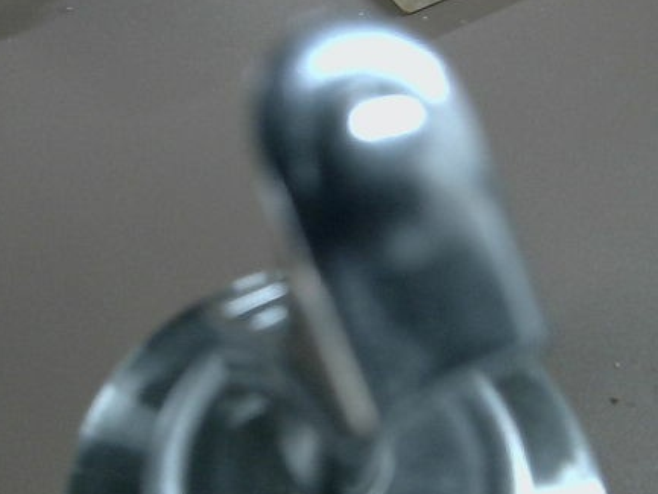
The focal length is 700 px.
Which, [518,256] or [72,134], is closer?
[518,256]

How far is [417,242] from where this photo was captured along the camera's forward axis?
0.21 meters

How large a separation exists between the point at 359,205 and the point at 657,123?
17.9 cm

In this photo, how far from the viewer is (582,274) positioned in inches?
10.59

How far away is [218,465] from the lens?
149mm

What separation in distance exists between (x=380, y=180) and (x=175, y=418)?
94 mm

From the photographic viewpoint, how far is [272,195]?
28.0 centimetres

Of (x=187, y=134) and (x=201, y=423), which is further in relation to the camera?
(x=187, y=134)

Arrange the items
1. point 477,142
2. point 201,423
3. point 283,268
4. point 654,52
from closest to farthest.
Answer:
point 201,423, point 283,268, point 477,142, point 654,52

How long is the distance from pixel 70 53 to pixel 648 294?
0.878 ft

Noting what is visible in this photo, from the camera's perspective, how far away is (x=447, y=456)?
0.16 metres

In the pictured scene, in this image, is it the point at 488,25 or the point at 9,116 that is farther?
the point at 488,25

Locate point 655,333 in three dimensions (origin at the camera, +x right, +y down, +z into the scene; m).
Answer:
(0.117, 0.031, 0.257)

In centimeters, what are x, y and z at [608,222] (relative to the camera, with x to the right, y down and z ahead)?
(11.0, -1.0, 28.2)

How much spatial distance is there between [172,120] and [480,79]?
0.457 feet

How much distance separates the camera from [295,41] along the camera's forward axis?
1.069ft

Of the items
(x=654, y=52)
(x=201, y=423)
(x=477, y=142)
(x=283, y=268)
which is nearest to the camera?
(x=201, y=423)

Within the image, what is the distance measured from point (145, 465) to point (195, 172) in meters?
0.15

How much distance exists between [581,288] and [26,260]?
21.0 cm

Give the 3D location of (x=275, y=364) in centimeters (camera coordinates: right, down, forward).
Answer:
(-1.2, 2.6, 15.7)

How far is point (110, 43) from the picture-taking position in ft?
1.07

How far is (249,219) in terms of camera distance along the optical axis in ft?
0.91

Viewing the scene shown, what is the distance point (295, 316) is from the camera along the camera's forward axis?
0.532ft
